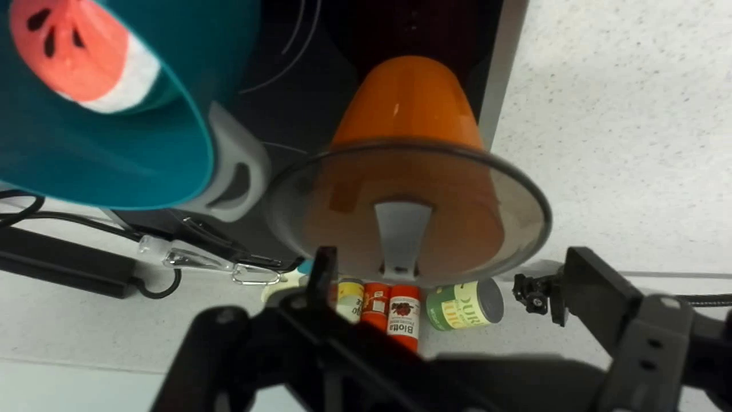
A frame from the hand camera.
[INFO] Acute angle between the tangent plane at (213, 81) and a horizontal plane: 87 deg
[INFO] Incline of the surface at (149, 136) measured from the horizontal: 75 deg
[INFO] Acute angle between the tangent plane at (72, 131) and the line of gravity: 5 deg
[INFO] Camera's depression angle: 33 deg
